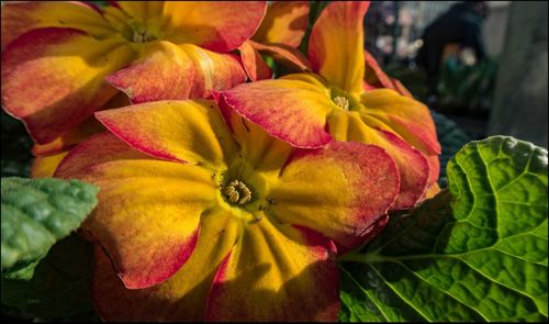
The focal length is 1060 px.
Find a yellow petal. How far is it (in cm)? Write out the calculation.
Pixel: (141, 207)
Edges: (88, 140), (183, 263)
Span in pixels = √((183 − 88)² + (263 − 140)²) = 155 px
Real span ≈ 2.4 cm
Distance from the camera = focal length × real span / span in pixels = 1060 × 2.4 / 155 = 16.4 cm
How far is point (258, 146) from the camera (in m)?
0.170
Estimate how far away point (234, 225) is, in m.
0.167
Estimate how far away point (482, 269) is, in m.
0.167
